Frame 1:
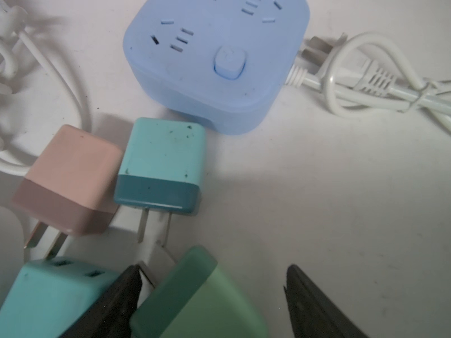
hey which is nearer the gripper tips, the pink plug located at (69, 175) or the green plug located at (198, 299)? green plug
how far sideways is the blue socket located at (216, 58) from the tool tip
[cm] 0.3 right
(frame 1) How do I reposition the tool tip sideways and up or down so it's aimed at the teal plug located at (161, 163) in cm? 2.5 left, then 4.6 up
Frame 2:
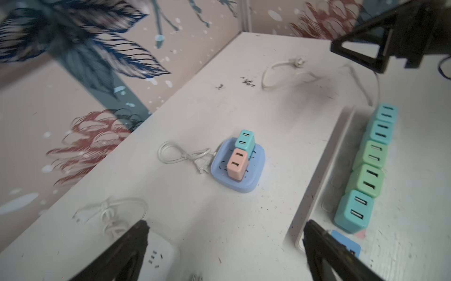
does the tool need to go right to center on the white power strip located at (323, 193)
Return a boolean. true
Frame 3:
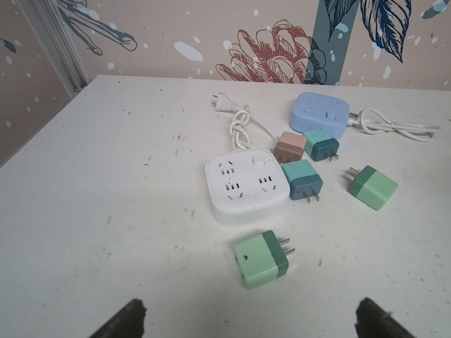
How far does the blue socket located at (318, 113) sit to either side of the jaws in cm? 12.6 right
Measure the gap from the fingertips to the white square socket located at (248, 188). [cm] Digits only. 17.0
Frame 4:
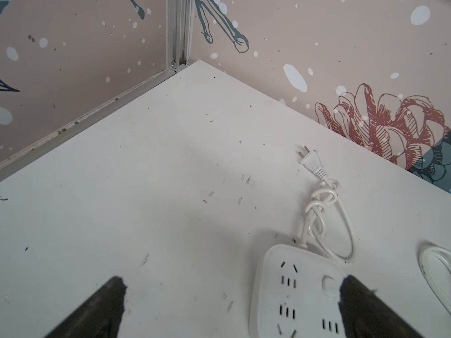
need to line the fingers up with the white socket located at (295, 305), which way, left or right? right
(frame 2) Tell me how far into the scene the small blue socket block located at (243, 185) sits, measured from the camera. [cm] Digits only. 29.2
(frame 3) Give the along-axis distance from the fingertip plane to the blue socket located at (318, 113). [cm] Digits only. 32.3
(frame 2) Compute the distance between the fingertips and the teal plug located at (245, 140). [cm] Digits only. 20.7
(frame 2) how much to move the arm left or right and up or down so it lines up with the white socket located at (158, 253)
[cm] 10.6 left, then 18.9 down
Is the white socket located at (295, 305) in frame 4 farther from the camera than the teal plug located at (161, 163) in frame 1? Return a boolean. true
